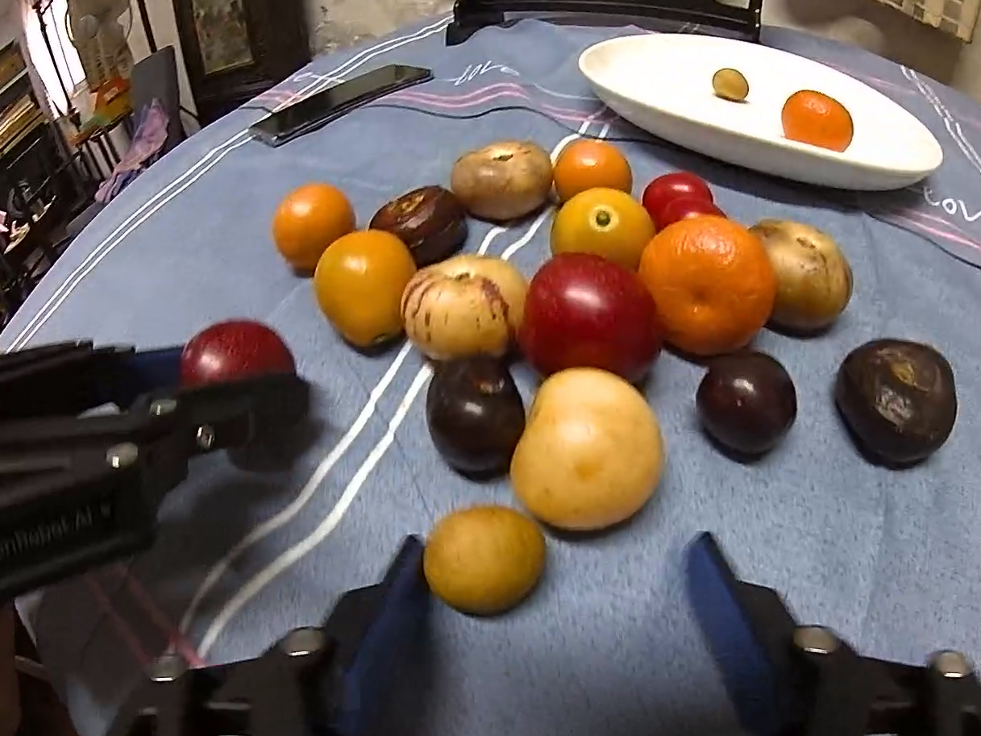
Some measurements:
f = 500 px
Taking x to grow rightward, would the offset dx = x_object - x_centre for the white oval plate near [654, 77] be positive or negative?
positive
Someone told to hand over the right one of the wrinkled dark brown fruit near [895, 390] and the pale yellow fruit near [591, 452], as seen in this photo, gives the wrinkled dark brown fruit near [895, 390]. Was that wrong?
no
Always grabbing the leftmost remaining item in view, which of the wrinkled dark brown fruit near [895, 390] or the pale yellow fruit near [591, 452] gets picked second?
the wrinkled dark brown fruit
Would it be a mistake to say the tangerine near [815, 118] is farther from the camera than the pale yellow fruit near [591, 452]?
no
